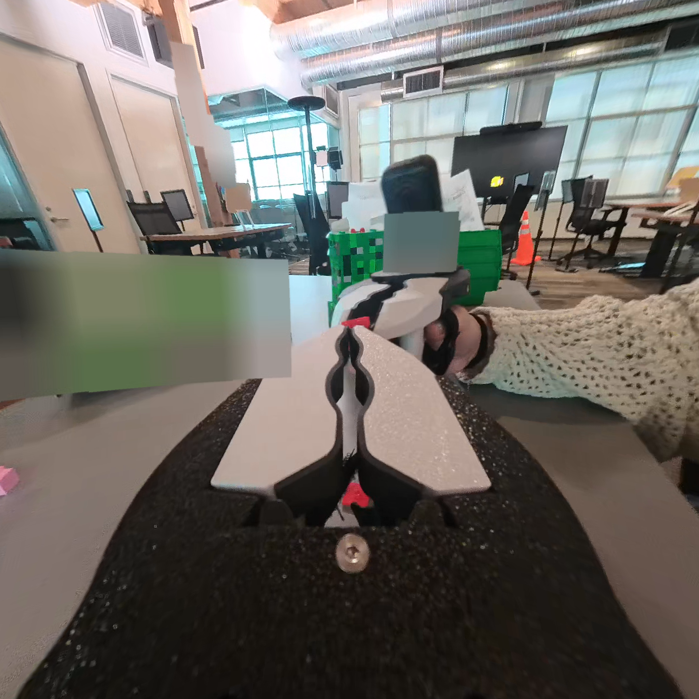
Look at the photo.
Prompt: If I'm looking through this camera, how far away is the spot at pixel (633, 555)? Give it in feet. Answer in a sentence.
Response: It's 0.5 feet away.

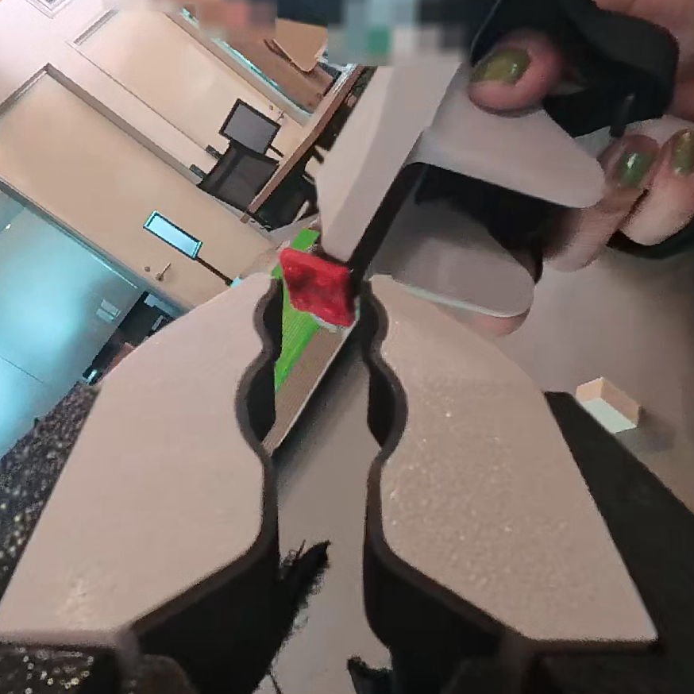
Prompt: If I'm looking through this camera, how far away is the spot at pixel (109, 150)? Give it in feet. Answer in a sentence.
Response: It's 14.7 feet away.

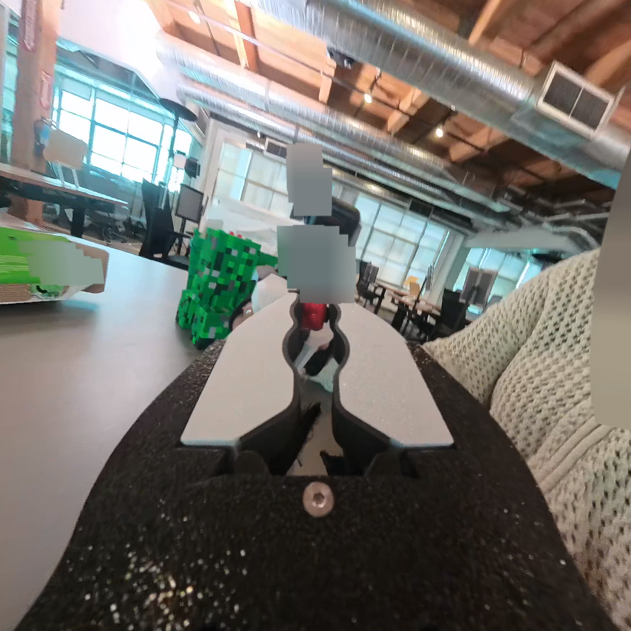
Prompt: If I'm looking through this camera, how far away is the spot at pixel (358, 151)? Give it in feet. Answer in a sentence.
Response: It's 15.8 feet away.

